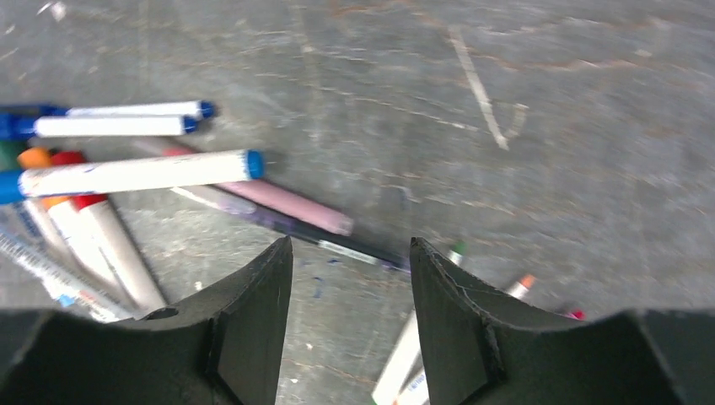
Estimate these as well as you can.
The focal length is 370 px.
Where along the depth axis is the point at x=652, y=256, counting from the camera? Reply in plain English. The point at x=652, y=256 sits about 208 mm away.
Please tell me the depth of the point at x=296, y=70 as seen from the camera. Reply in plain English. Approximately 189 mm.
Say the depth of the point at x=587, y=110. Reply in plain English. It's about 195 mm away.
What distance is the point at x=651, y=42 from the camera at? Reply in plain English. That's 190 mm.
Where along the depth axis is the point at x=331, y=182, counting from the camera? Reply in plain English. Roughly 198 mm.
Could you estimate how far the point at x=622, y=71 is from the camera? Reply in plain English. Maybe 192 mm.
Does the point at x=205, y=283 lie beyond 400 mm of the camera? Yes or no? No
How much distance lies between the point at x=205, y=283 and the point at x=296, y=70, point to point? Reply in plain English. approx 128 mm
